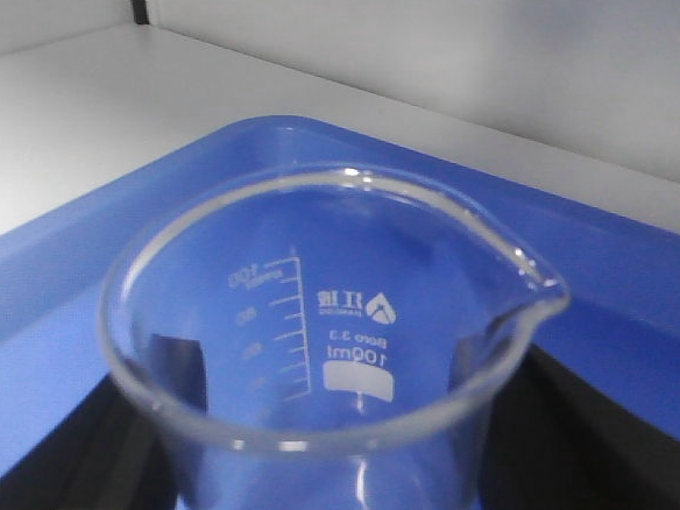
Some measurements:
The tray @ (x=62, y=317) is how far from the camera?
About 225 millimeters
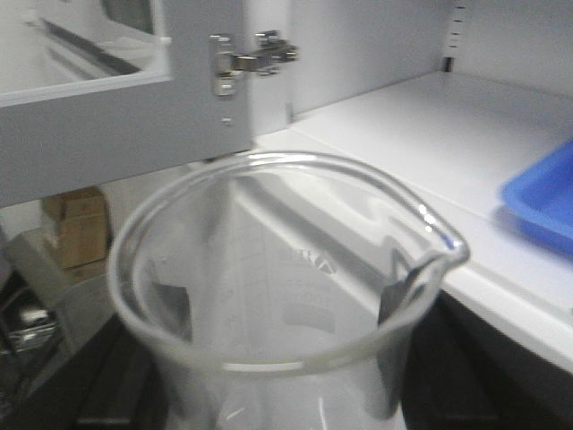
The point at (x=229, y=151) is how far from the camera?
About 505 millimeters
